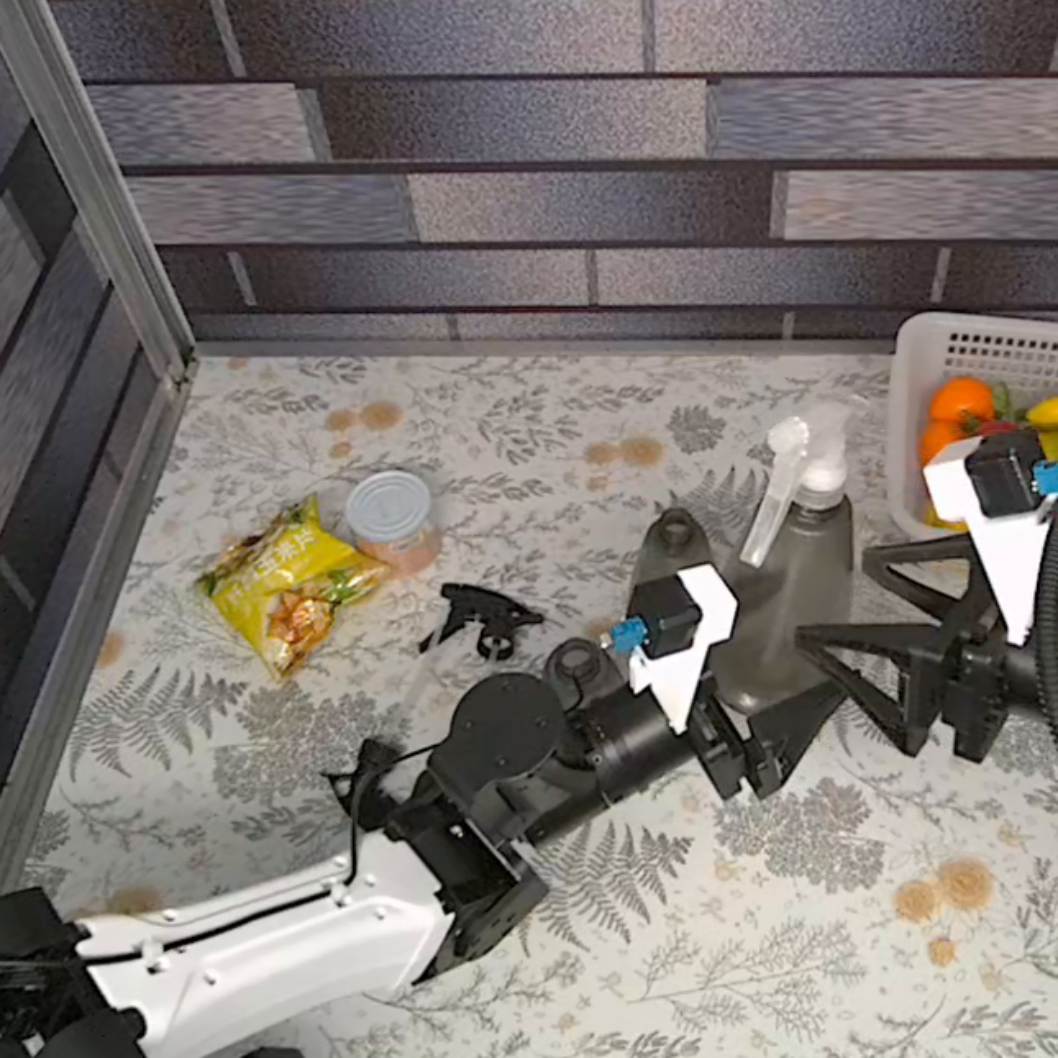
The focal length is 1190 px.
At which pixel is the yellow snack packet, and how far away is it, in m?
(284, 584), 1.006 m
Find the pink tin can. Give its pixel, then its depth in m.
(387, 514), 1.029 m
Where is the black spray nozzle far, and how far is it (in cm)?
(465, 604), 102.3 cm
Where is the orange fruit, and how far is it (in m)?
(952, 399), 1.128 m
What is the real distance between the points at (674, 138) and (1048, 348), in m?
0.399
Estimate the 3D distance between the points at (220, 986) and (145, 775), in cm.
51.5
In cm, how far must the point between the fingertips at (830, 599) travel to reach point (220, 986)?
33.1
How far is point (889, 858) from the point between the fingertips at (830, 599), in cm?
37.1
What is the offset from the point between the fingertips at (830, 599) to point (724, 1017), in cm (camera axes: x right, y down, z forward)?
-4.9, 31.4, 20.3
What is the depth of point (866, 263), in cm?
120.8
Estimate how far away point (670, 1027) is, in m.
0.821
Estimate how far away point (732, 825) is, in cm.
91.7
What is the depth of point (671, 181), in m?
1.132
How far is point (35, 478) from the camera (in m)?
1.020
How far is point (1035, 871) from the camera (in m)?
0.889
